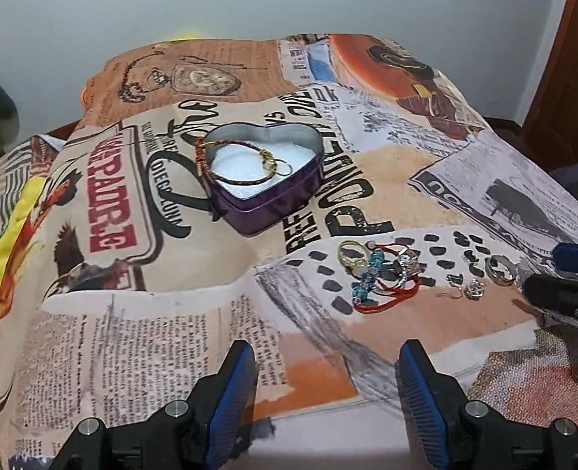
How far away does the spot at (x=340, y=248) sit from the point where this was shot?
1) 17.9 centimeters
2) 5.5 centimeters
3) 10.0 centimeters
1)
what is distance of the spot at (x=427, y=142) to the camera
1) 30.1 centimeters
2) 21.0 centimeters
3) 61.6 centimeters
4) 43.0 centimeters
1)
I want the depth gap: how far behind the spot at (x=369, y=37) is the spot at (x=463, y=69)?
1) 43.0 centimeters
2) 76.2 centimeters
2)
Tell which is farther away: the spot at (x=430, y=349) or the spot at (x=295, y=132).
1) the spot at (x=430, y=349)
2) the spot at (x=295, y=132)
2)
